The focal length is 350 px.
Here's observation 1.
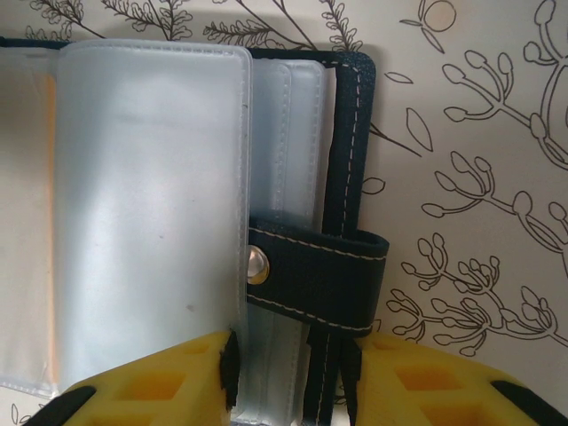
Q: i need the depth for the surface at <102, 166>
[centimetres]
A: 8.3 cm.
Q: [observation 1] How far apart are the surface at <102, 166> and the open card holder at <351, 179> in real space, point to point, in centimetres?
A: 6.0 cm.
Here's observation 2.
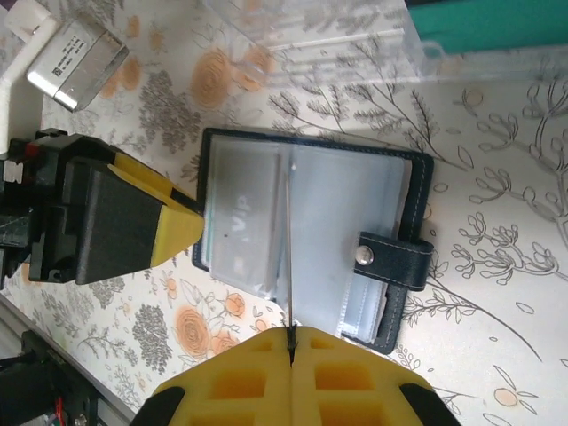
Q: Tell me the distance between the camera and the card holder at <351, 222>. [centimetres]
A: 17.5 cm.
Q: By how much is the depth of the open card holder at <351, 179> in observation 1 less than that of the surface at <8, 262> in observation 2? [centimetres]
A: 7.4 cm.
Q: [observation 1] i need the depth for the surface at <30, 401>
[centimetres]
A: 11.7 cm.
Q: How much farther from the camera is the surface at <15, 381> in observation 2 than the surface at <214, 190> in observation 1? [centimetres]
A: 31.4 cm.
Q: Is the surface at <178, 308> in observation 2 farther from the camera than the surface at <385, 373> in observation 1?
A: Yes.
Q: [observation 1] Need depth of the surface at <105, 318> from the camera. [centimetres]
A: 9.1 cm.
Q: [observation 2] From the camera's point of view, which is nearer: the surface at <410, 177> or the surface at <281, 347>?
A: The surface at <281, 347>.
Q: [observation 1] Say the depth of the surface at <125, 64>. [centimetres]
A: 7.6 cm.
